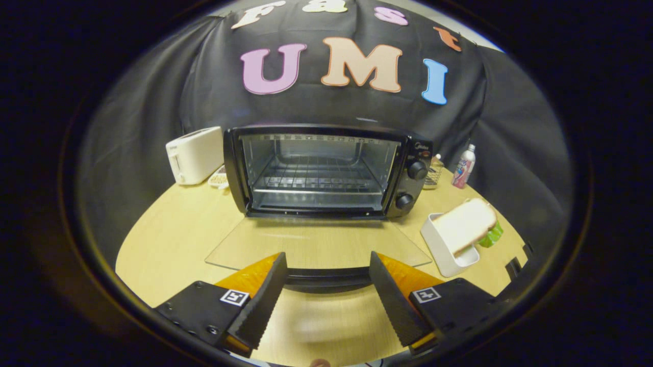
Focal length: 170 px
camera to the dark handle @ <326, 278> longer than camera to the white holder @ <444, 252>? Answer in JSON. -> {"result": false}
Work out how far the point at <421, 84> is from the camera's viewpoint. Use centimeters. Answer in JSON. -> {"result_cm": 54.0}
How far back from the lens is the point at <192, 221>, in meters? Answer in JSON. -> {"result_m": 0.262}
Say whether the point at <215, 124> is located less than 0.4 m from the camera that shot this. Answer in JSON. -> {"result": false}
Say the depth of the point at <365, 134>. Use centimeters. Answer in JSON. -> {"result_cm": 23.1}
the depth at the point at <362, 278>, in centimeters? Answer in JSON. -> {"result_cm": 17.9}
